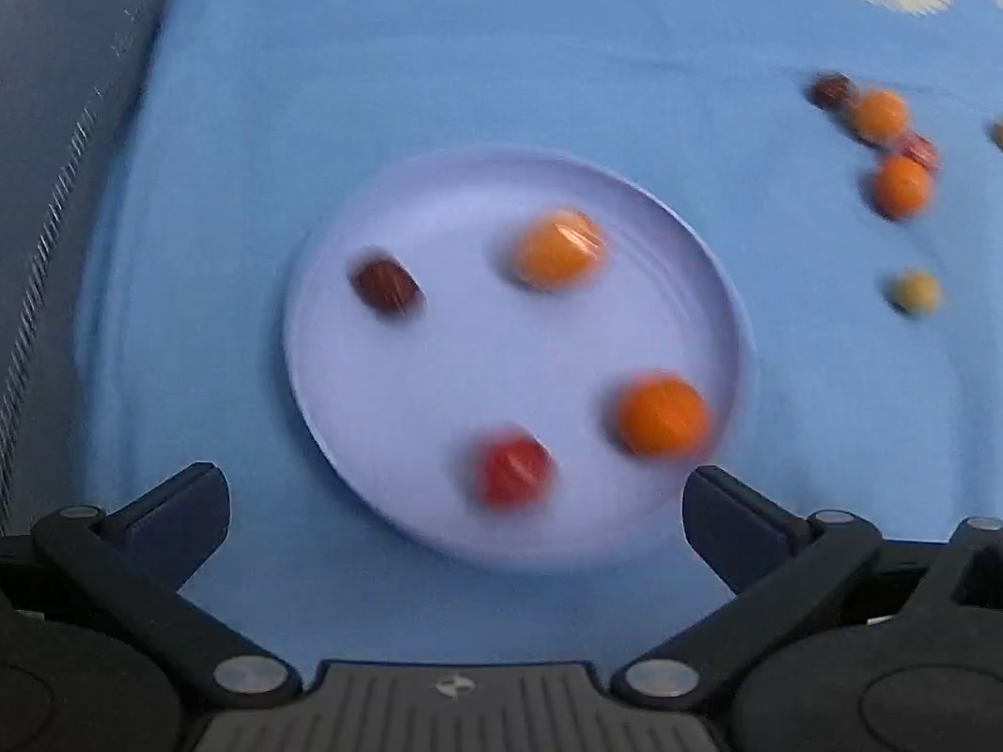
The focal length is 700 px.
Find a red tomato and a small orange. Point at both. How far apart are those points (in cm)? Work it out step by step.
Red tomato: at (515, 473), depth ≈ 25.6 cm
Small orange: at (661, 414), depth ≈ 26.9 cm
Difference across the image ≈ 6.2 cm
Depth difference = 26.9 − 25.6 = 1.3 cm
Total distance = √(difference across the image² + depth difference²) = √(6.2² + 1.3²) = 6.3 cm
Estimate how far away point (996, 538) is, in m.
0.076
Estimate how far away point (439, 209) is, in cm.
33.3
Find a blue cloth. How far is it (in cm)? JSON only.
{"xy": [724, 121], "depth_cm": 39.7}
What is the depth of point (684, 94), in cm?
40.7
